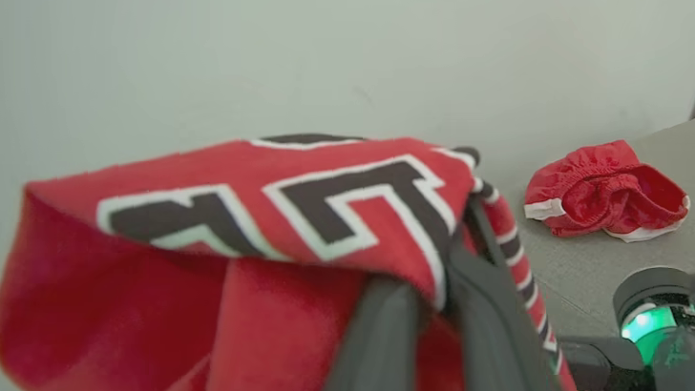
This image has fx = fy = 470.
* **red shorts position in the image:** (605,191)
